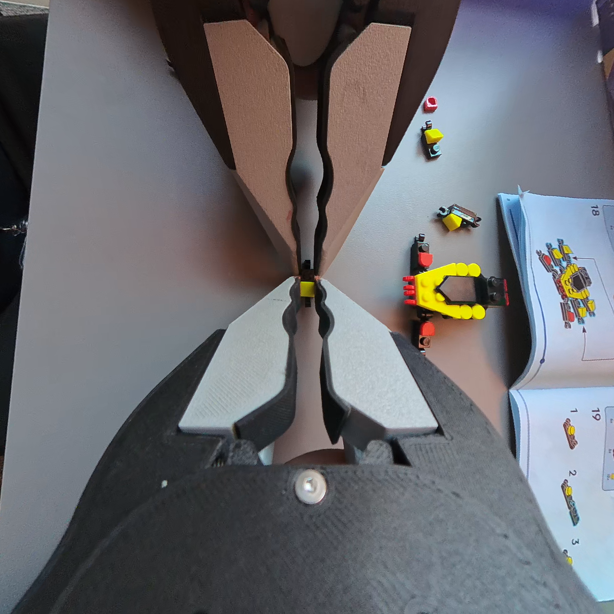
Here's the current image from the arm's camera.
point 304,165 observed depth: 16.1 centimetres
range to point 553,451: 16.4 centimetres
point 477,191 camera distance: 17.3 centimetres
